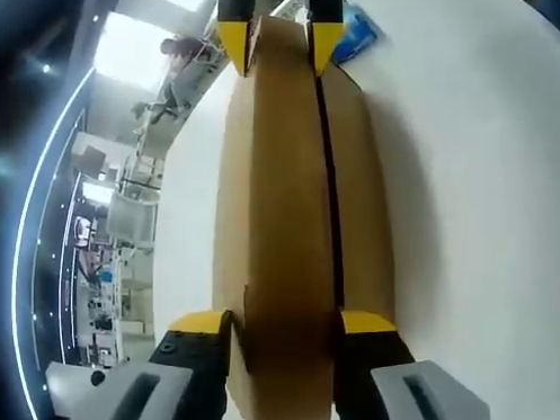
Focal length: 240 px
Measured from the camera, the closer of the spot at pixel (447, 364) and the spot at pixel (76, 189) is the spot at pixel (447, 364).
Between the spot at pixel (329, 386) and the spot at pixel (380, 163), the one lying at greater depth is the spot at pixel (380, 163).
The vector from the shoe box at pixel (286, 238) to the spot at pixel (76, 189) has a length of 562.1 cm.
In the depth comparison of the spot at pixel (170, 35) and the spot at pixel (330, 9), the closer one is the spot at pixel (330, 9).
